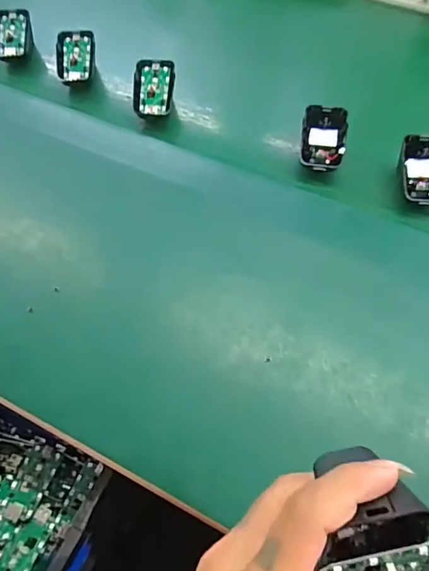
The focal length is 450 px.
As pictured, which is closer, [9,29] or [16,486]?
[16,486]

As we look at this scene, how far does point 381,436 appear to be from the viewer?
1.050 feet

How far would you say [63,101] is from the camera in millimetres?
548

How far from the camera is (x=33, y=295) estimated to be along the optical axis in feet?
1.270

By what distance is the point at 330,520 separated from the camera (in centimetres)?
16.6

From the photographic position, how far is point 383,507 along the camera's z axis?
0.576ft

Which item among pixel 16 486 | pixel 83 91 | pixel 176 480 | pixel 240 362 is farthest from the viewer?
pixel 83 91

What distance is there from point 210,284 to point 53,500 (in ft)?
0.782

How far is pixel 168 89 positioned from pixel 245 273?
0.786 ft

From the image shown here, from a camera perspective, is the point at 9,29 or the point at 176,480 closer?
the point at 176,480

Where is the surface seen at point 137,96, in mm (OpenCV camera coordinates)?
(-86, -210, 496)

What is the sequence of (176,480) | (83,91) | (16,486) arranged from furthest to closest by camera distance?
(83,91), (16,486), (176,480)

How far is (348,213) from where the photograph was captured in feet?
1.462

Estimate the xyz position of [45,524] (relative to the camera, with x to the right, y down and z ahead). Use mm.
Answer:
(-147, 208, 388)

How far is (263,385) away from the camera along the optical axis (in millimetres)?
344

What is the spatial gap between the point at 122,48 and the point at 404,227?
71.4 cm

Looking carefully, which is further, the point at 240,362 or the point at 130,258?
the point at 130,258

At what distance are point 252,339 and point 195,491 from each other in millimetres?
121

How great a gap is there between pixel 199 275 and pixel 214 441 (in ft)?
0.478

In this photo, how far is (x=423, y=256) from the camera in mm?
405

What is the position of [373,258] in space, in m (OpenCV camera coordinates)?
(0.148, -0.026, 0.414)

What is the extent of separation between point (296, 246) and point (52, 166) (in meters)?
0.272

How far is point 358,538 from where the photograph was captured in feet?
0.680
